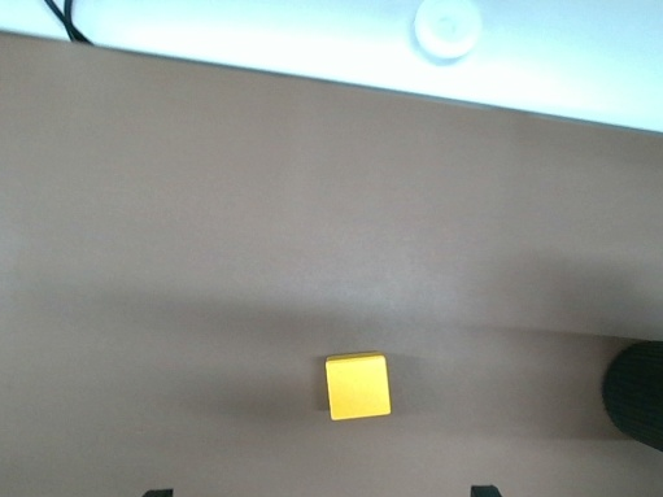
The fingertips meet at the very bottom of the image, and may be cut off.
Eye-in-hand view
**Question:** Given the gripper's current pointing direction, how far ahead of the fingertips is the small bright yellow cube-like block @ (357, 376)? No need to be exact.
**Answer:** 10 inches

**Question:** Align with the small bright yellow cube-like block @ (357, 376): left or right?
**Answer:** right

